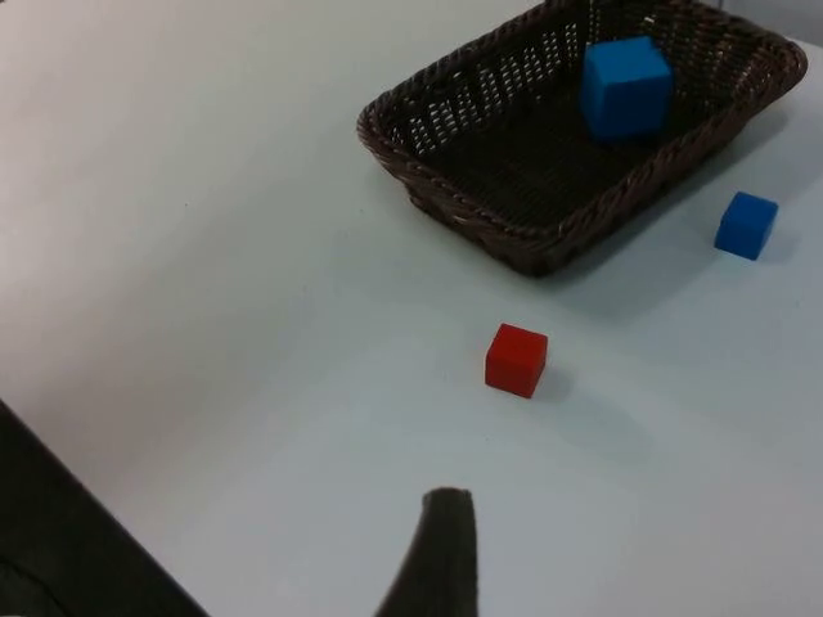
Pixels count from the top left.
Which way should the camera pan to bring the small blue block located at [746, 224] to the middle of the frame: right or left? right
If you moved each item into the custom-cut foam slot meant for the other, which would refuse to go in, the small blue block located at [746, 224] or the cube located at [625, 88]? the cube
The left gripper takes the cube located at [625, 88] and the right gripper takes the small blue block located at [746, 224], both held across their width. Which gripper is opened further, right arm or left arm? left arm
